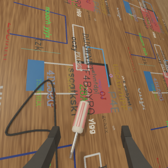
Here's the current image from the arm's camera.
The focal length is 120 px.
Taking depth into account, the surface at [110, 110] and the screwdriver near [79, 122] are 9.8cm apart.
Measured from the camera, the screwdriver near [79, 122] is 25.4cm away.
Between the surface at [91, 54] and the surface at [110, 110], the one more in the foreground is the surface at [110, 110].
The depth of the surface at [130, 0] is 55.9cm.
The front-to-back separation from the surface at [27, 103] back to the surface at [89, 21] is 14.9cm.
The straight-line distance between the surface at [130, 0] and the surface at [27, 103] is 61.8cm.
